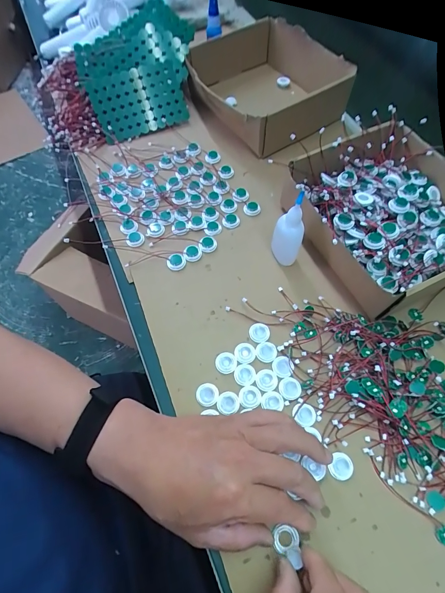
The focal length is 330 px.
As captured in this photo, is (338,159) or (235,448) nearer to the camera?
(235,448)

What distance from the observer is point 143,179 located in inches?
18.87

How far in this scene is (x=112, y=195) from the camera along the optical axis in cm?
46.3

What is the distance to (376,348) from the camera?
0.352 m

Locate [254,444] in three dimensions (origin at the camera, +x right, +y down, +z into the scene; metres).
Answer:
(0.027, 0.123, 0.271)

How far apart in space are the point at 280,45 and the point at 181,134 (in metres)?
0.260

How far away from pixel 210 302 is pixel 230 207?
14.9cm

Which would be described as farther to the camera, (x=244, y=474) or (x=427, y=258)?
(x=427, y=258)

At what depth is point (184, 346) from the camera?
0.366 metres

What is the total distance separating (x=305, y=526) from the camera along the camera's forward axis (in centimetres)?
27.0

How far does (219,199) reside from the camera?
0.460 metres

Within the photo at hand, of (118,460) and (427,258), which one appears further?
(427,258)

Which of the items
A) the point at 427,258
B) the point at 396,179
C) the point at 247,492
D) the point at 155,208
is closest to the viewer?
the point at 247,492

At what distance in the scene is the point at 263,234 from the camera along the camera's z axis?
42.8 cm

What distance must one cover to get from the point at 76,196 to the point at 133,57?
120.2 cm

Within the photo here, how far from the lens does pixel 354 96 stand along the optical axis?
1.638 feet

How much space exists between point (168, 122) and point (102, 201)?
18.2 centimetres

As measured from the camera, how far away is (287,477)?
0.258 metres

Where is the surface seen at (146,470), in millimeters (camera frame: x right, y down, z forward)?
(-60, 137, 258)

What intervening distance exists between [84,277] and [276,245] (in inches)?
28.73

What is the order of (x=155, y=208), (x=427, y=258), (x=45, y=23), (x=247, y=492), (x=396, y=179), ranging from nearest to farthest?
(x=247, y=492)
(x=427, y=258)
(x=396, y=179)
(x=155, y=208)
(x=45, y=23)

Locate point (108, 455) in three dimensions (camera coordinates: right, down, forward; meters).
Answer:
(-0.093, 0.129, 0.266)

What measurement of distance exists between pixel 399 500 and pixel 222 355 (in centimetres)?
20.9
